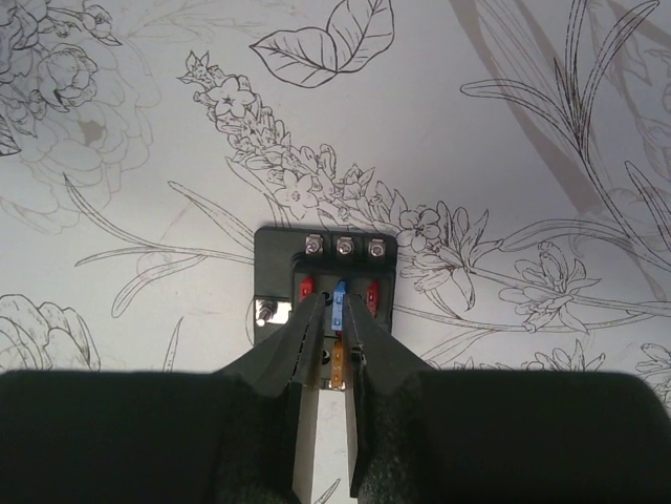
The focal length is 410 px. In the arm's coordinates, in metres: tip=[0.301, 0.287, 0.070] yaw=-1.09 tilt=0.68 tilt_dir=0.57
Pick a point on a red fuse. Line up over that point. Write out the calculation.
Red fuse: pixel (373, 289)
Spot straight below the gripper: (333, 275)
Offset right in the picture: about 0.018 m
Offset up in the picture: about -0.006 m
Picture right, in the arm's axes = (cos(yaw), sin(yaw)) = (cos(-1.09), sin(-1.09)) = (0.462, -0.887)
Picture up, in the arm's axes = (-sin(yaw), cos(yaw)) = (0.887, 0.462)
Move = offset right * picture right + offset up * picture up = 0.018 * (0.462, -0.887) + (-0.006) * (0.887, 0.462) = (0.003, -0.019) m
Goal = tip + move = (0.301, 0.287) + (0.003, -0.019) = (0.304, 0.268) m
Distance to move = sqrt(0.003^2 + (-0.019)^2) = 0.019 m
Lined up to begin with (within 0.02 m)? 0.019 < 0.02, so yes
